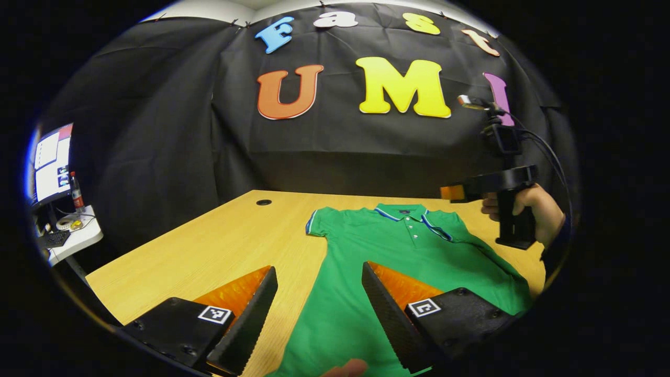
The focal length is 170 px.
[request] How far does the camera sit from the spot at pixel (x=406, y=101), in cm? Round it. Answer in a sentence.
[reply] By my estimate, the spot at pixel (x=406, y=101) is 46 cm from the camera.
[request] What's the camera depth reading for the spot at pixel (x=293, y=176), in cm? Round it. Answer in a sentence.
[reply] The camera is separated from the spot at pixel (x=293, y=176) by 62 cm.
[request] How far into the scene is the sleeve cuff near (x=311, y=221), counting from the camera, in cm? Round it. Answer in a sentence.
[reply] The range from the camera to the sleeve cuff near (x=311, y=221) is 38 cm.
